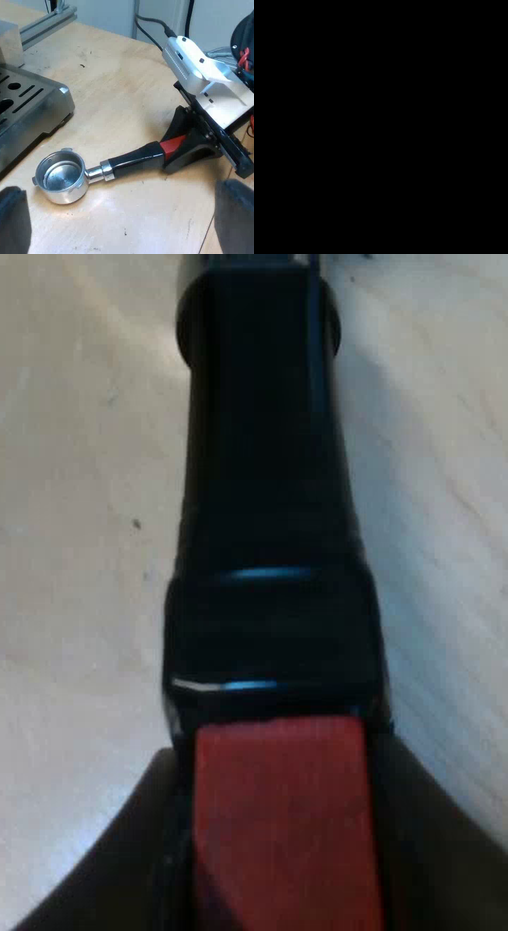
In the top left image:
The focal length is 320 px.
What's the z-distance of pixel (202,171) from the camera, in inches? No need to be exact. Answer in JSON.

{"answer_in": 18}

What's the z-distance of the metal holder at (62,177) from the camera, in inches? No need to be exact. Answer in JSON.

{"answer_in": 16}

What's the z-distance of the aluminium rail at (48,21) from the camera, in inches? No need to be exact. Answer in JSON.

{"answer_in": 28}

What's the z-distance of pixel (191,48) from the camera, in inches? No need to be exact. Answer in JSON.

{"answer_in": 14}

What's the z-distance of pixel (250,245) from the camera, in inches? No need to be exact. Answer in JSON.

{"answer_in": 4}

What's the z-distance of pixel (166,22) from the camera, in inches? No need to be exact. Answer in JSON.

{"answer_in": 54}

